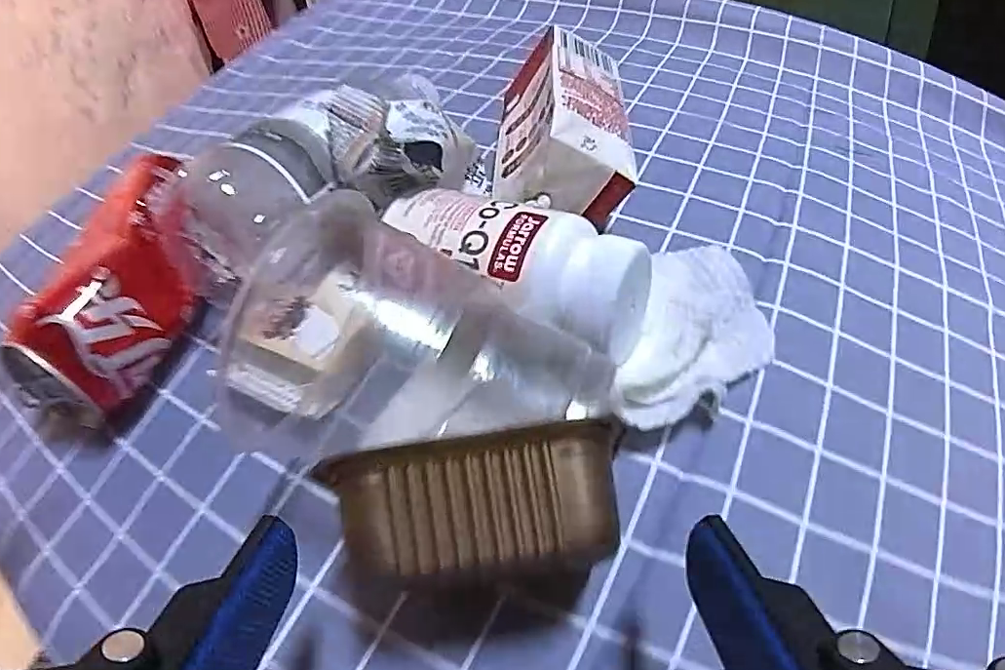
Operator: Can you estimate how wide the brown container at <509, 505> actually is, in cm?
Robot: ~2.9cm
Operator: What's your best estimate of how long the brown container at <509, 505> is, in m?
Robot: ~0.055m
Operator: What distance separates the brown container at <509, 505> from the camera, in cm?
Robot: ~11.4cm
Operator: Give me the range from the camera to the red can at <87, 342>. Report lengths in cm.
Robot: ~18.2cm
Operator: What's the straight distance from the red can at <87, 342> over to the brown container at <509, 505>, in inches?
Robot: ~6.6in
